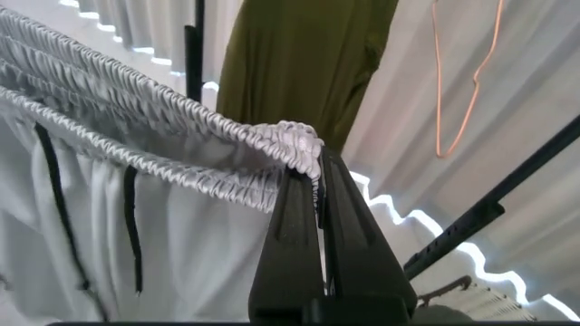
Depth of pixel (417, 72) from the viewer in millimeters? 1128 mm
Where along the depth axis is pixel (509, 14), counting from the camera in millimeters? 875 mm
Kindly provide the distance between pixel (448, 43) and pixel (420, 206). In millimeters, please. 746 mm
